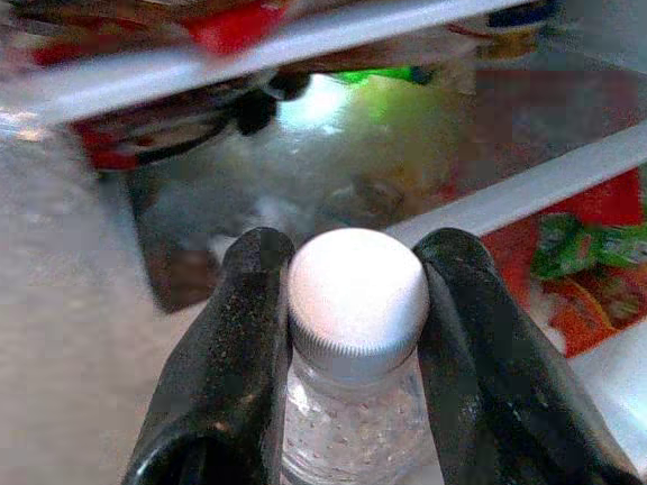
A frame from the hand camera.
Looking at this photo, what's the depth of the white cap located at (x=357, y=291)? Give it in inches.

Approximately 3.3 inches

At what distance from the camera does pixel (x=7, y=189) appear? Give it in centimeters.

Approximately 15.2 centimeters

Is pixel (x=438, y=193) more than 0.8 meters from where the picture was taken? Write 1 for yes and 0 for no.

0

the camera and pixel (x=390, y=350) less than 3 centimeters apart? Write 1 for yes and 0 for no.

0

